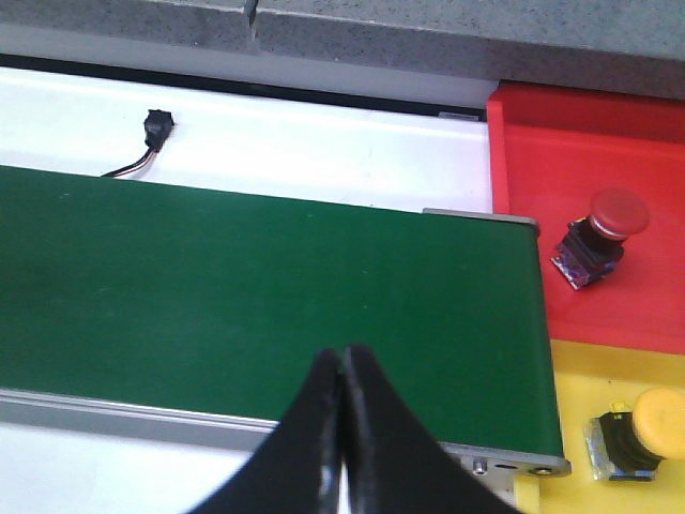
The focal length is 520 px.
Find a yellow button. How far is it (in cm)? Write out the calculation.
Position in the image: (659, 407)
Edges: (658, 388), (658, 454)
Apparent span = 454 - 388 = 66 px
Real span ≈ 3.6 cm
Depth = focal length × real span / apparent span = 520 × 3.6 / 66 = 28.4 cm
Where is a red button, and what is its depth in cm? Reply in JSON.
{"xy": [619, 211], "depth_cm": 34.1}
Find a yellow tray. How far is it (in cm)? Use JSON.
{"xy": [595, 375], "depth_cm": 35.3}
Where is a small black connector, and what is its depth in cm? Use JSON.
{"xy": [157, 123], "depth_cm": 45.9}
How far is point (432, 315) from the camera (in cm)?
30.5
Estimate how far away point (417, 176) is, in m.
0.455
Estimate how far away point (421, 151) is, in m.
0.471
